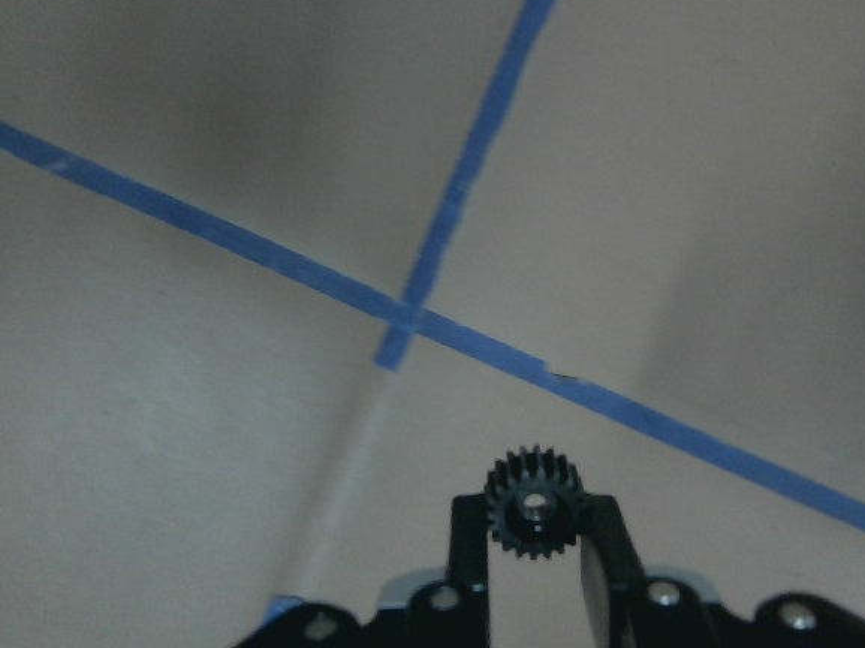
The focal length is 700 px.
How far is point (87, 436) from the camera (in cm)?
27.2
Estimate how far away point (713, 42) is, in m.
0.24
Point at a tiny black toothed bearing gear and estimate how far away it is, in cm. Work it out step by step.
Position in the image: (533, 490)
Edges: (522, 553), (543, 452)
Size in the image = √((543 - 522)² + (553 - 452)²) = 103 px
Actual size ≈ 2.1 cm
Distance = focal length · actual size / size in the image = 700 · 2.1 / 103 = 14.3 cm
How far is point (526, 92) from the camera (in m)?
0.25
